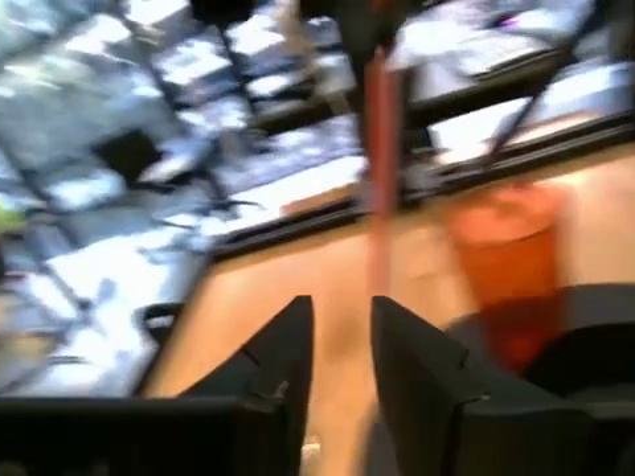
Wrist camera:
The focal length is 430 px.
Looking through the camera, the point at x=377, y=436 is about 38.0 cm away.
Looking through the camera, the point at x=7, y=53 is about 301.2 cm away.
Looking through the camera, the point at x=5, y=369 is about 227.0 cm away.
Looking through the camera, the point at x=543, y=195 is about 33.0 cm away.
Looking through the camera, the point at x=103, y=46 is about 303.6 cm away.
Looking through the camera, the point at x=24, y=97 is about 314.2 cm away.
